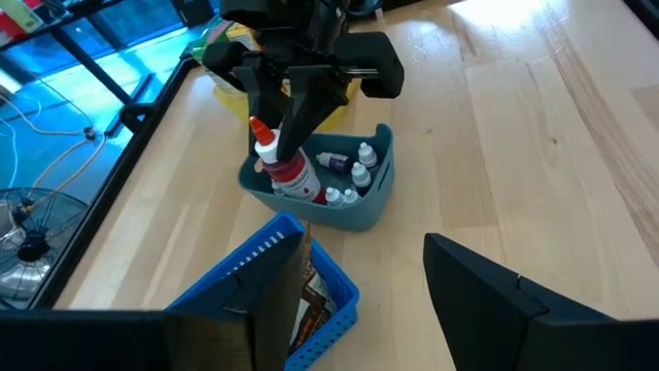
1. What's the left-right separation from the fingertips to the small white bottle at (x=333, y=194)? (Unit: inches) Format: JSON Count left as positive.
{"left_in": 0.4}
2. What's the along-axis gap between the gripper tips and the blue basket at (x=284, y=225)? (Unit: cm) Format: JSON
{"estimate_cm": 17.9}
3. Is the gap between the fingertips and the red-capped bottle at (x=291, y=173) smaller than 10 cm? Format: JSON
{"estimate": false}
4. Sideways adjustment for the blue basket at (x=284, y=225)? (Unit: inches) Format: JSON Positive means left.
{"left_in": 2.2}
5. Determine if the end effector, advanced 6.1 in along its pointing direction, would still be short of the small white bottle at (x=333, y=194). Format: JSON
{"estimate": true}
